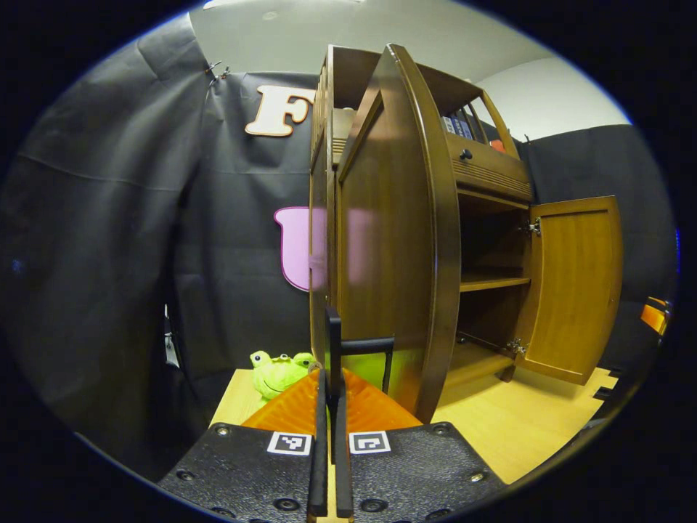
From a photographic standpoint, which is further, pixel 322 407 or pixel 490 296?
pixel 490 296

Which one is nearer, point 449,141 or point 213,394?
point 449,141

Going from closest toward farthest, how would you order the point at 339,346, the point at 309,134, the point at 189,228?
the point at 339,346 → the point at 189,228 → the point at 309,134

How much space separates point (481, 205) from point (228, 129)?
2.848 ft

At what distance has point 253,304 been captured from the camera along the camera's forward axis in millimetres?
683

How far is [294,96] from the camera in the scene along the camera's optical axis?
710 mm

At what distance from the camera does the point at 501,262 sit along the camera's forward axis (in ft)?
2.006

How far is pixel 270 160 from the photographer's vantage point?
0.690 metres

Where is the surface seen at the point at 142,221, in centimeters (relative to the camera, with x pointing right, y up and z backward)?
(-42.8, 10.1, -33.7)

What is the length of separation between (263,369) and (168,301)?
13.16 inches

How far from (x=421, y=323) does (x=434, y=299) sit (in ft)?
0.063

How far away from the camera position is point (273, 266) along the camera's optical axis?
0.704 m

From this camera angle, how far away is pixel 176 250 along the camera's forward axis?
19.93 inches

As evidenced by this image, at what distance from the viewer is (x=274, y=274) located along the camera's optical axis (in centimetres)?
70.5

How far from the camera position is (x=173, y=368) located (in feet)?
1.483

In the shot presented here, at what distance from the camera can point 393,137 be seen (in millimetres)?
157

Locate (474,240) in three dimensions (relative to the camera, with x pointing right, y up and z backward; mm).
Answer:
(447, 87, -735)

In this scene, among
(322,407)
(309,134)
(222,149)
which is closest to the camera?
(322,407)

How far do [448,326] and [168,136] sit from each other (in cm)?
70.3

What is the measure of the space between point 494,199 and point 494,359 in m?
0.518

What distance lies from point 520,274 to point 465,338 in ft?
1.226

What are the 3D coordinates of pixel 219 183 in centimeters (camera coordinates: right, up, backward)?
(-41.5, 29.4, -63.5)

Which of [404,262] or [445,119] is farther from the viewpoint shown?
[445,119]
